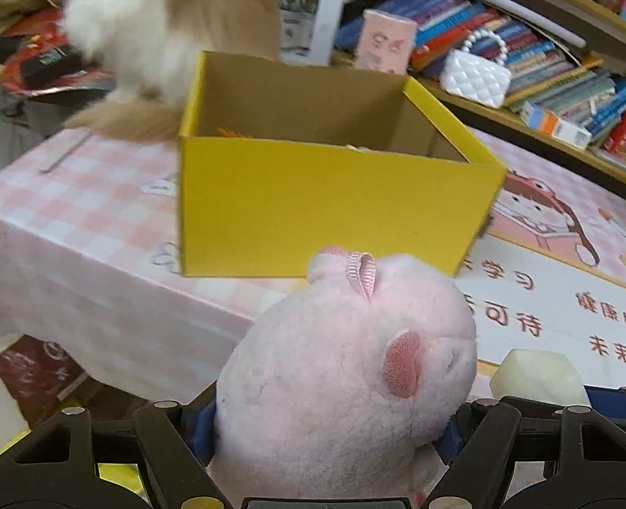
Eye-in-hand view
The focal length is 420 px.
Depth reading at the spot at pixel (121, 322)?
About 34.5 cm.
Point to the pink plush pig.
(349, 372)
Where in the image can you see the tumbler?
Not in this picture.
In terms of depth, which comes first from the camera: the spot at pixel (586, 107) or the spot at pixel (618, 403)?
The spot at pixel (618, 403).
